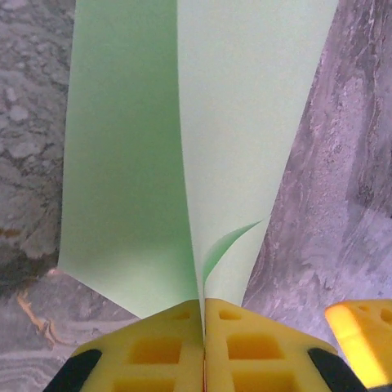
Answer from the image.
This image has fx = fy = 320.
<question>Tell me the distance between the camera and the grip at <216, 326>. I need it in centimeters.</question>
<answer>7.2</answer>
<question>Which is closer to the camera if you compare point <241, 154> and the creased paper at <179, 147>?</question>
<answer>creased paper at <179, 147></answer>
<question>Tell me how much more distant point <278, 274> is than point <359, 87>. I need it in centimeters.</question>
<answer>3.3</answer>
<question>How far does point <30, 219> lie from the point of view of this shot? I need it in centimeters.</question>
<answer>7.6</answer>
